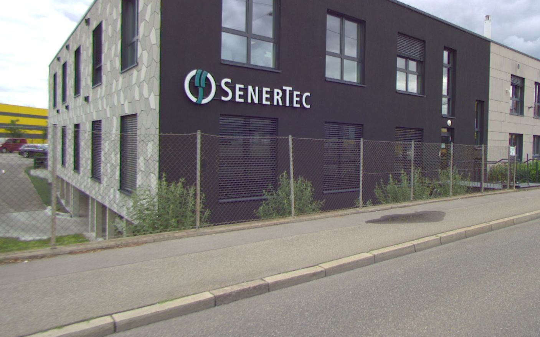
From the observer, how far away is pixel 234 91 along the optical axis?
36.3 feet

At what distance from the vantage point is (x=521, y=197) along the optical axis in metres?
11.3

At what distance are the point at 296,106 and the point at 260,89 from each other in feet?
4.77

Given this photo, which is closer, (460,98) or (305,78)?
(305,78)

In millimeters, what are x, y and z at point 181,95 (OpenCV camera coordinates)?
(-2316, -1873, 10222)

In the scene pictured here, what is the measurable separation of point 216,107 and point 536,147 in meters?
23.6

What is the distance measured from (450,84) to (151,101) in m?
14.5

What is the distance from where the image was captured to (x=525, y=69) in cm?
2209

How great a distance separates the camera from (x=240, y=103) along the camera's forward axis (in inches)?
444

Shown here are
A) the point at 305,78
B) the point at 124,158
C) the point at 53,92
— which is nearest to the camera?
the point at 305,78

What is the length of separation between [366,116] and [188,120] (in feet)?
23.3

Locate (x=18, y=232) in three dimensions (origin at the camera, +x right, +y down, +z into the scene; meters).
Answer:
(-12.18, 2.96, 19.90)

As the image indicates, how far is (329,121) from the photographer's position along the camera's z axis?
526 inches

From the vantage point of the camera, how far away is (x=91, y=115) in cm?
1728

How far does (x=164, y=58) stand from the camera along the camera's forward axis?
9.93m

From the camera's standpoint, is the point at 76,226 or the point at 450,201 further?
the point at 76,226

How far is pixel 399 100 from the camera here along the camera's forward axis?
15.3 meters

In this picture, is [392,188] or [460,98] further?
[460,98]

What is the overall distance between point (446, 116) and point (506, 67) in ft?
22.7

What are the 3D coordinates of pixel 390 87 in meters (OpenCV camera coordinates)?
(4.93, -3.19, 15.03)

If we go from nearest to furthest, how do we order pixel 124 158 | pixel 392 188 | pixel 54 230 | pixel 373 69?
pixel 392 188, pixel 124 158, pixel 373 69, pixel 54 230

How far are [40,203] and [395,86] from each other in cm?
2385

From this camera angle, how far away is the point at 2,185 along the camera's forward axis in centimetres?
2994
